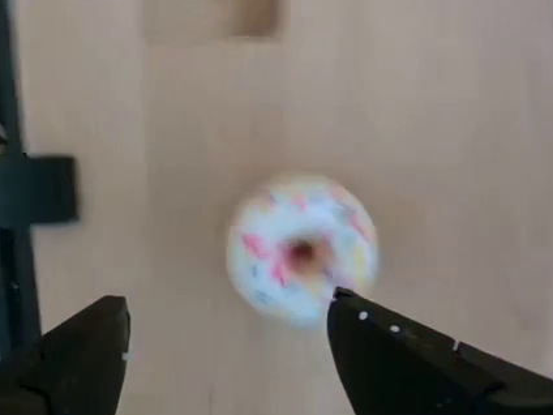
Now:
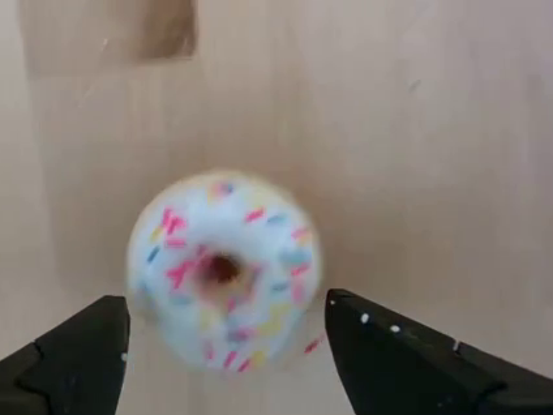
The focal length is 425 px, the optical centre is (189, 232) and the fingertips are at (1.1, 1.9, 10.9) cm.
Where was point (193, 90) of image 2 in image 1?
[274, 66]
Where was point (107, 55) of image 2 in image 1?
[208, 28]
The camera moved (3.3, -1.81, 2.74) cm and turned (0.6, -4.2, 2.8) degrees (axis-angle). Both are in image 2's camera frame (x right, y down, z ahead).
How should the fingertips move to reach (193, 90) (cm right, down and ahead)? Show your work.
Match in image 1: (274, 66)
Lens distortion: small
With the camera's turn undone = (274, 66) rotated by (-0.6, 4.2, -2.8) degrees = (298, 64)
Shift in x = 298 − 193 = 105 px
Pixels from centre = 298 − 189 = 109 px
Depth = (focal length × move right − pixels from centre × move ahead) / shift = (425 × 3.3 − 109 × 2.74) / 105 = (1402.5 − 298.66) / 105 = 1103.84 / 105 = 10.5 cm
Right of the camera = (x − centre x) × depth / focal length = (193 − 189) × 10.5 / 425 = 0.1 cm
Down from the camera = (y − centre y) × depth / focal length = (90 − 232) × 10.5 / 425 = -3.5 cm
Offset = (right, down, depth) − fingertips = (0.1, -3.5, 10.5) − (1.1, 1.9, 10.9) = (-1.0, -5.4, -0.4) cm
Between the fingers? no
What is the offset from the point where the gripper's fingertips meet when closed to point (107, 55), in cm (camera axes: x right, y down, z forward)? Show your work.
Match in image 1: (208, 28)
Lens distortion: small
With the camera's turn undone = (208, 28) rotated by (-0.6, 4.2, -2.8) degrees = (229, 31)
Shift in x = 229 − 107 = 122 px
Pixels from centre = 229 − 189 = 40 px
Depth = (focal length × move right − pixels from centre × move ahead) / shift = (425 × 3.3 − 40 × 2.74) / 122 = (1402.5 − 109.6) / 122 = 1292.9 / 122 = 10.6 cm
Right of the camera = (x − centre x) × depth / focal length = (107 − 189) × 10.6 / 425 = -2.0 cm
Down from the camera = (y − centre y) × depth / focal length = (55 − 232) × 10.6 / 425 = -4.4 cm
Offset = (right, down, depth) − fingertips = (-2.0, -4.4, 10.6) − (1.1, 1.9, 10.9) = (-3.1, -6.3, -0.3) cm
Between the fingers? no
